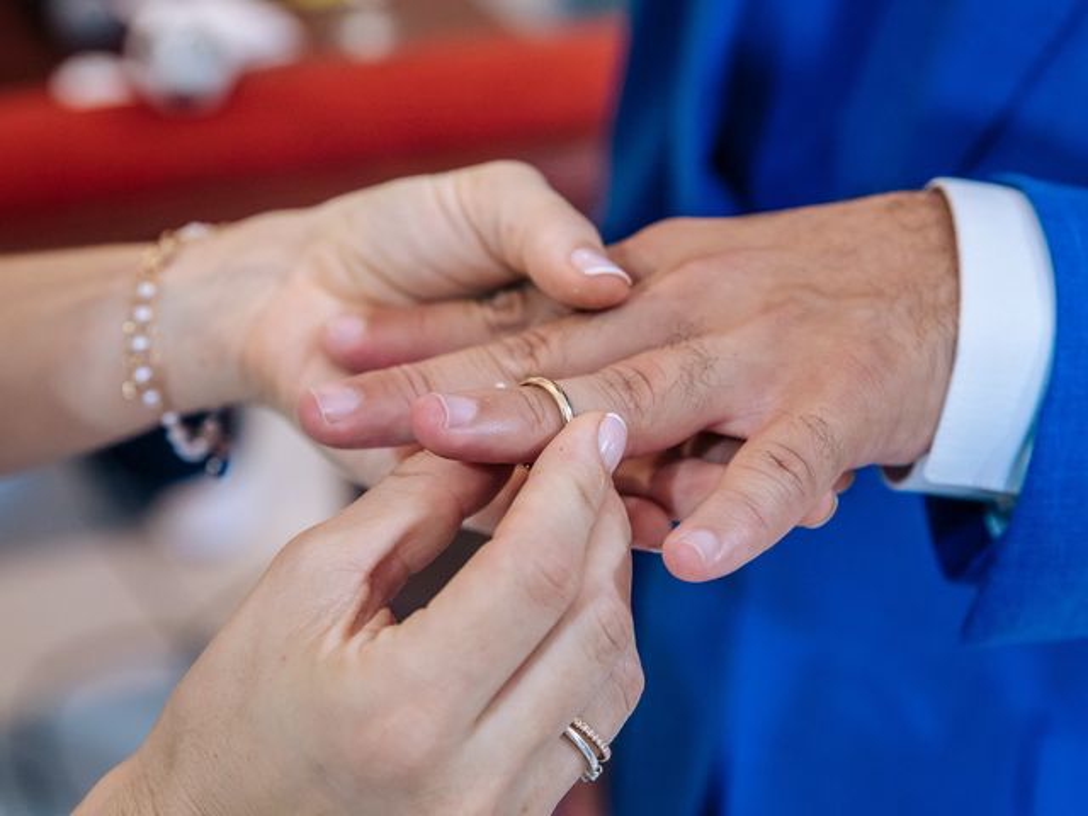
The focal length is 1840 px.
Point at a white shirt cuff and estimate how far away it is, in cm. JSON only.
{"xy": [990, 345], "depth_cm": 47.9}
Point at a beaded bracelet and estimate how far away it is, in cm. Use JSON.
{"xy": [148, 359], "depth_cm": 58.8}
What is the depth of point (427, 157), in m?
0.878
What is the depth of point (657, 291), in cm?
52.0
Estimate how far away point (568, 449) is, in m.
0.445
